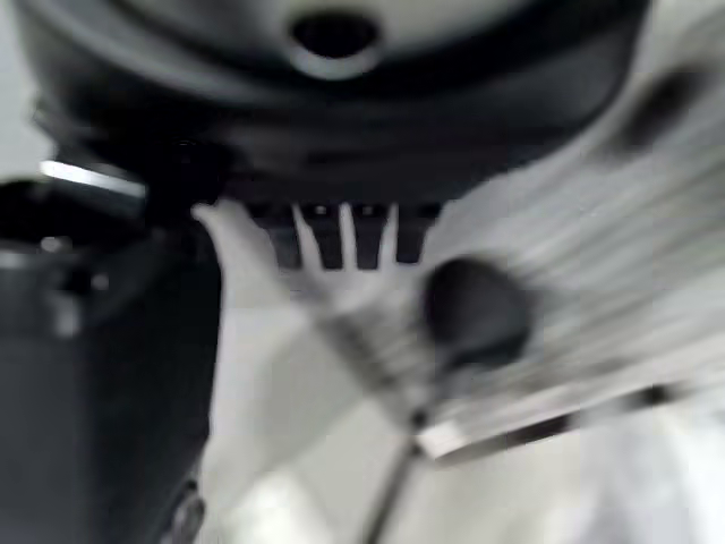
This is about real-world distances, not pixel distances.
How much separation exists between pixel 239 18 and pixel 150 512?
0.281 feet

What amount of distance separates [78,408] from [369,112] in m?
0.058

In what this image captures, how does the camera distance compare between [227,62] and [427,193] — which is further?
[427,193]

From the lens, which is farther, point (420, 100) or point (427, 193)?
point (427, 193)

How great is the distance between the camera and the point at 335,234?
11.4 centimetres

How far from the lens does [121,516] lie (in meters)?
0.060

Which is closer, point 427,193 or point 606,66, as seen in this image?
point 606,66

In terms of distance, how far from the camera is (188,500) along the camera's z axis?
9.0 centimetres

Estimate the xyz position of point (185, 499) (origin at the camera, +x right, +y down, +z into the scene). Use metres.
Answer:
(-0.043, 0.053, 0.084)

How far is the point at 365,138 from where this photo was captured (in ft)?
0.174

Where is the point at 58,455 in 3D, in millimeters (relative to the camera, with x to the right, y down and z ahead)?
(-43, 25, 49)

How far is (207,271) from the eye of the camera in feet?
0.213

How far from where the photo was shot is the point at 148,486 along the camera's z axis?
0.211 feet

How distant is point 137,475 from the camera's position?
0.200ft

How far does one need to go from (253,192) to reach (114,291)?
3.2 centimetres

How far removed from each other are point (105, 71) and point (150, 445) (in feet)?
0.192

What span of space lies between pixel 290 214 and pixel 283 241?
0.086 ft

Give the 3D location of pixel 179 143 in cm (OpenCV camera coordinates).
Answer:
(-2.8, -2.2, 5.3)

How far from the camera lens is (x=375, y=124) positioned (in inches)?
1.99

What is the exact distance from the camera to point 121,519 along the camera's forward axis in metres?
0.060
